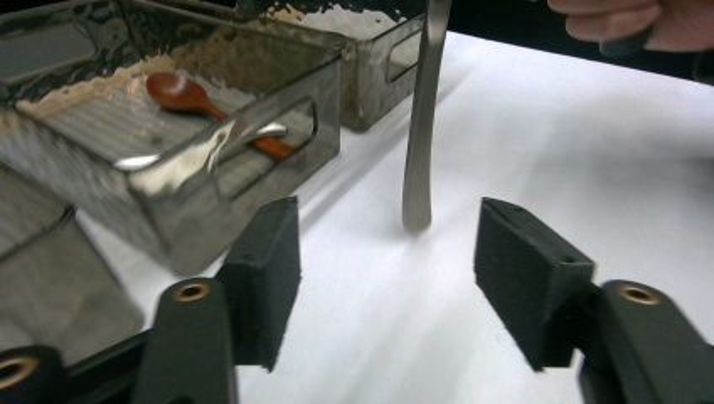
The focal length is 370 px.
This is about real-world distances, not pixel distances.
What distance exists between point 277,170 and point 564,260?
0.595ft

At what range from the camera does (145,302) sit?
0.617 ft

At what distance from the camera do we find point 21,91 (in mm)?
303

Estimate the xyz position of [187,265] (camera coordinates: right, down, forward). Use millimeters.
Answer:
(-90, 33, 193)

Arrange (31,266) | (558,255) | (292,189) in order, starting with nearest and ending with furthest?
(558,255)
(31,266)
(292,189)

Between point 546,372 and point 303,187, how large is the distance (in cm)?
17.6

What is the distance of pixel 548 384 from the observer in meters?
0.165

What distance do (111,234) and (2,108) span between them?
0.273 ft

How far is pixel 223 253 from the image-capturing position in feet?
0.696

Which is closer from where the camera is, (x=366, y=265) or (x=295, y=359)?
(x=295, y=359)

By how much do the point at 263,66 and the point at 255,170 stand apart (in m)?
0.084

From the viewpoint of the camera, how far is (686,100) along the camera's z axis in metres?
0.363

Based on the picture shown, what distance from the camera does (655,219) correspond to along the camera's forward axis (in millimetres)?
243

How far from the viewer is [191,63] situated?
1.087 ft

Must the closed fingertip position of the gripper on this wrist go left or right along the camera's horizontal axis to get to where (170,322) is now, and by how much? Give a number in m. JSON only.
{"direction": "left", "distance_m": 0.039}

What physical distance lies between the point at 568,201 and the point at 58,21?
0.433 metres

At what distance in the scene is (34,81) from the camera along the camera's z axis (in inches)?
12.17

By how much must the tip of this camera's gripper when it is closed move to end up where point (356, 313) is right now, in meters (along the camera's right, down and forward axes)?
(-0.010, 0.050, 0.074)

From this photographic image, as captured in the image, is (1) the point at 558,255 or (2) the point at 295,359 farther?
(2) the point at 295,359

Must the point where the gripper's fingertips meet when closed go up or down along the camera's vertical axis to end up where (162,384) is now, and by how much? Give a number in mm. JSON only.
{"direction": "down", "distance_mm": 16}

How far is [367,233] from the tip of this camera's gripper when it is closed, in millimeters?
114

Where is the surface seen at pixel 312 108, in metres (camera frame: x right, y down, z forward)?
(-0.029, -0.061, 0.236)

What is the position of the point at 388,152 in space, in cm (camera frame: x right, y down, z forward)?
(2.4, -3.9, 28.8)

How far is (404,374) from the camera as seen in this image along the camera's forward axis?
166mm

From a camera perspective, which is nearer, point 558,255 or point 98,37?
point 558,255

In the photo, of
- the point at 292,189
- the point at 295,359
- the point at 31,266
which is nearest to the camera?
the point at 31,266

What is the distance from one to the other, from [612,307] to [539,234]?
2.0 centimetres
